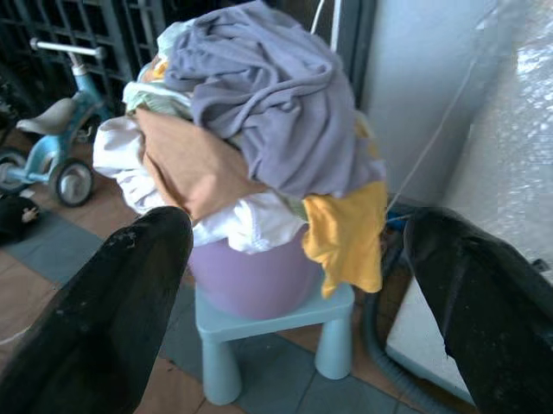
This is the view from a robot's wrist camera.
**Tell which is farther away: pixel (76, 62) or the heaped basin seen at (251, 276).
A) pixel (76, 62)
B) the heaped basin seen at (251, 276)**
A

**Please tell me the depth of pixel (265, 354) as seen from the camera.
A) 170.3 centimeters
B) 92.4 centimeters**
B

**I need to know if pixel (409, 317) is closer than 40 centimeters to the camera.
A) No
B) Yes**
A

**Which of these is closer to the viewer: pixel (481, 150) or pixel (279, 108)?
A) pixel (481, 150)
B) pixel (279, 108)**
B

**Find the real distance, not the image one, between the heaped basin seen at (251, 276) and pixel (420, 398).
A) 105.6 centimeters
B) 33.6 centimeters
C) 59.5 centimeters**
C

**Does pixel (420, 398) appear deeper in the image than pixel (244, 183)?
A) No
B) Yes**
B

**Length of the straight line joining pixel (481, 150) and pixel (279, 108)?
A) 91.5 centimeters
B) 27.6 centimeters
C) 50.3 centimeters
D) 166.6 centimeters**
B

